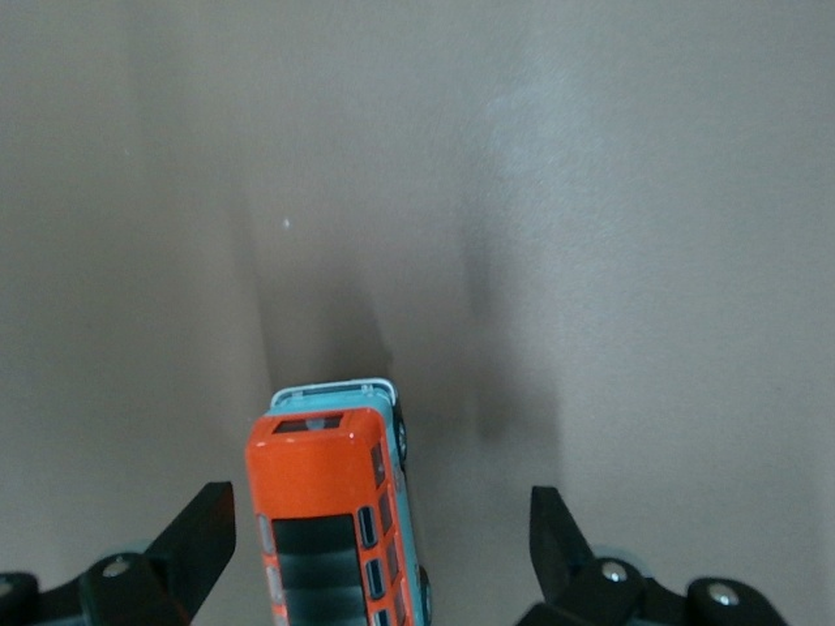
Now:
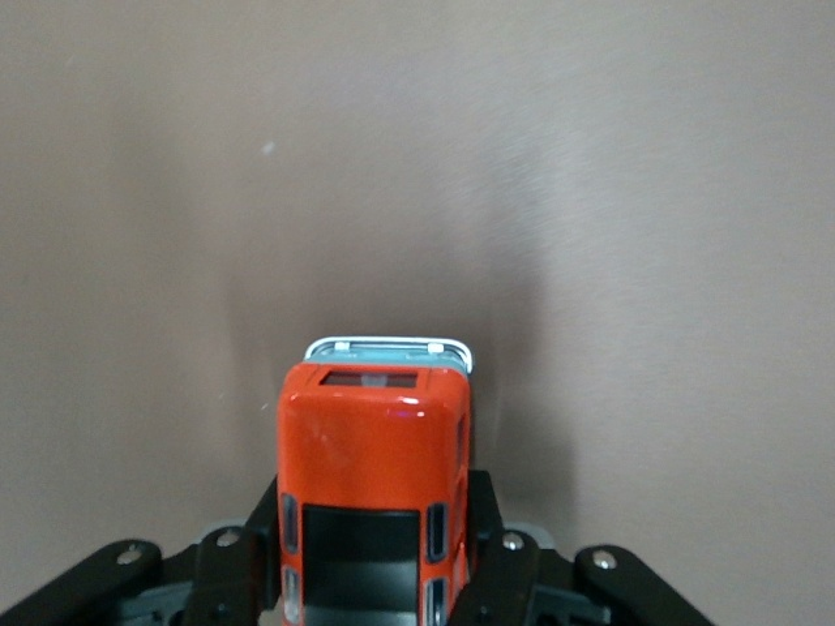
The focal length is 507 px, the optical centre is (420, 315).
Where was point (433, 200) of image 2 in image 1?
[419, 266]
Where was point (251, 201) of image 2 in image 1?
[273, 266]
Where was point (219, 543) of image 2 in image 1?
on the gripper
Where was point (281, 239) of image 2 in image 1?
[297, 296]
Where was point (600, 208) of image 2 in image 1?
[550, 273]
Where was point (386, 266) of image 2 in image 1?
[382, 318]
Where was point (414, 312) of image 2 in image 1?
[404, 354]
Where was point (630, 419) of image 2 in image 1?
[575, 438]
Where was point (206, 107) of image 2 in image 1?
[237, 191]
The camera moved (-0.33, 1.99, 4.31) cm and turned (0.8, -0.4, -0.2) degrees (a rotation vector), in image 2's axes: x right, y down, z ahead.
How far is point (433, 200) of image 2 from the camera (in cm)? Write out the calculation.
Match in image 1: (419, 266)
Lens distortion: small
Without the rotation = (419, 266) rotated by (-0.8, 0.4, 0.2) degrees = (423, 273)
Disparity in y = 273 − 200 = 73 px
Pixels from centre = 273 − 315 = -42 px
Depth = (focal length × move down − pixels from centre × move ahead) / disparity = (507 × 1.99 − (-42) × 4.31) / 73 = (1008.93 − (-181.02)) / 73 = 1189.95 / 73 = 16.3 cm
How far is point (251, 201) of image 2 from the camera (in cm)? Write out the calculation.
Match in image 1: (273, 266)
Lens distortion: small
Without the rotation = (273, 266) rotated by (-0.8, 0.4, 0.2) degrees = (277, 273)
Disparity in y = 273 − 201 = 72 px
Pixels from centre = 273 − 315 = -42 px
Depth = (focal length × move down − pixels from centre × move ahead) / disparity = (507 × 1.99 − (-42) × 4.31) / 72 = (1008.93 − (-181.02)) / 72 = 1189.95 / 72 = 16.5 cm
